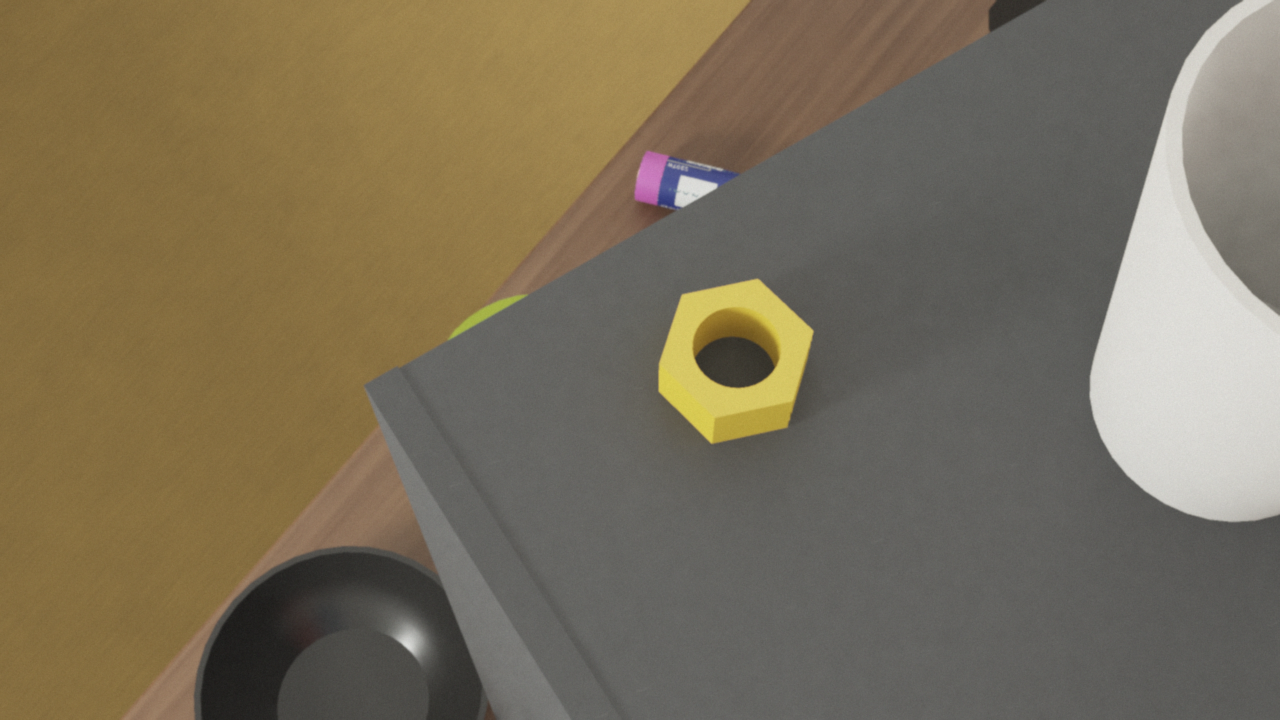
(1) Where along the depth axis is the battery at (676,180), counting from the camera?
[1] 21.1 in
[2] 34.1 in
[3] 13.1 in
[4] 55.0 in
Solution: [2] 34.1 in
(2) How far away does the point at (225,696) sit from the point where this was shot?
[1] 17.1 in
[2] 5.5 in
[3] 9.7 in
[4] 30.1 in
Solution: [4] 30.1 in
(3) Estimate depth: the nut at (742,320).
[1] 31.3 in
[2] 16.0 in
Solution: [2] 16.0 in
(4) What is the depth value of the point at (156,137)?
[1] 72.6 in
[2] 9.5 in
[3] 18.8 in
[4] 36.9 in
Solution: [1] 72.6 in
(5) Say the depth of the point at (1035,568).
[1] 15.4 in
[2] 9.2 in
[3] 5.4 in
[4] 26.0 in
Solution: [1] 15.4 in
(6) what depth is the point at (83,318) at
[1] 69.2 in
[2] 17.3 in
[3] 8.7 in
[4] 34.6 in
Solution: [1] 69.2 in
(7) Camera distance of the point at (413,583)?
[1] 30.7 in
[2] 3.7 in
[3] 7.5 in
[4] 15.1 in
Solution: [1] 30.7 in
